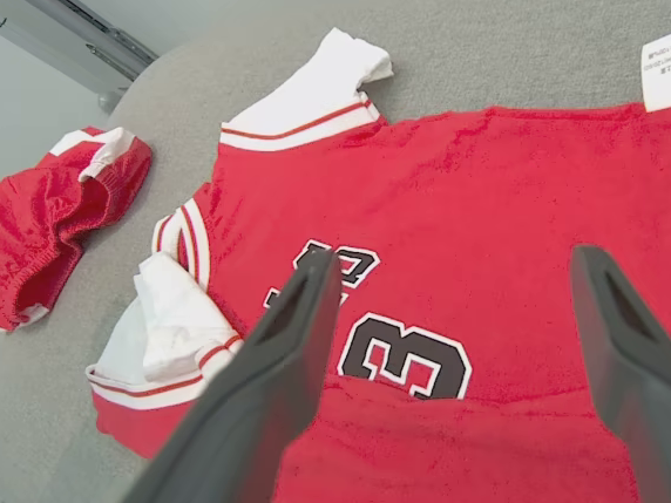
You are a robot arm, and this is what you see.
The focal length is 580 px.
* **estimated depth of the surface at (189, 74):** 654 mm
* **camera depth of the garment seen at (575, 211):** 270 mm
